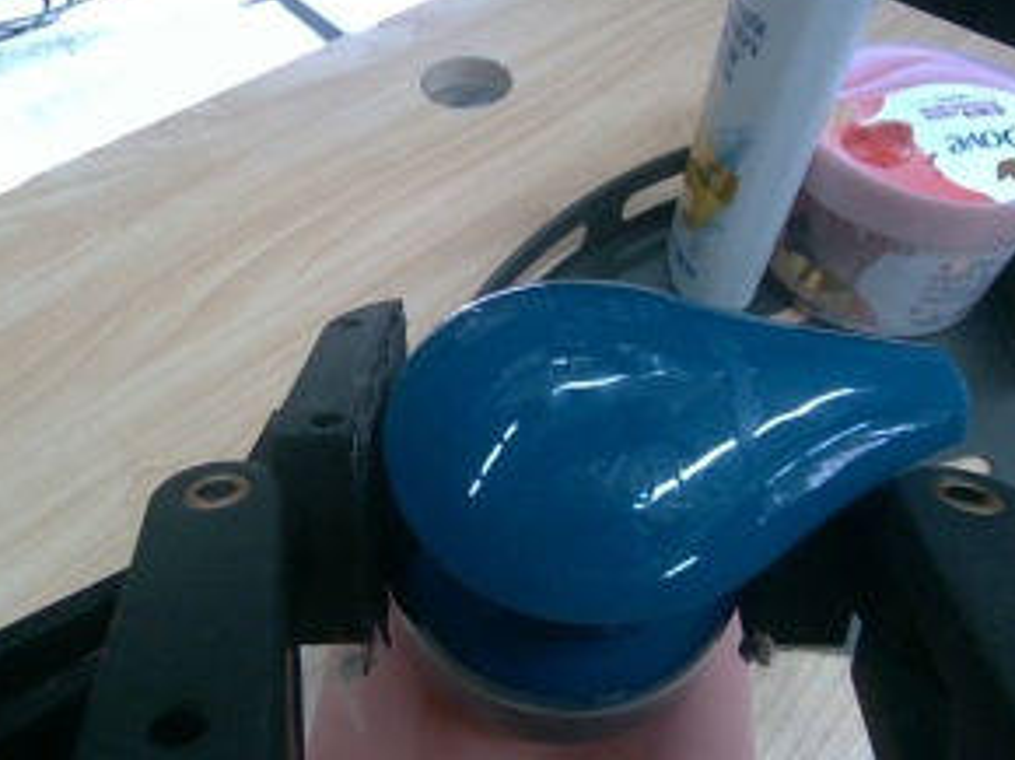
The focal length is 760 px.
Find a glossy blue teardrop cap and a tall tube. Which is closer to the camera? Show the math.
Glossy blue teardrop cap: at (642, 443), depth: about 7.0 cm
Tall tube: at (775, 92), depth: about 22.9 cm
Depths: 7.0 < 22.9
Closer to the camera: glossy blue teardrop cap
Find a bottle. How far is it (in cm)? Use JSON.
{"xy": [558, 716], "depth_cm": 7.9}
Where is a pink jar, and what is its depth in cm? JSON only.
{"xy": [939, 183], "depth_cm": 24.8}
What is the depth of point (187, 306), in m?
0.31
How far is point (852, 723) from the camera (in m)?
0.21
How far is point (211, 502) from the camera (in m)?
0.07
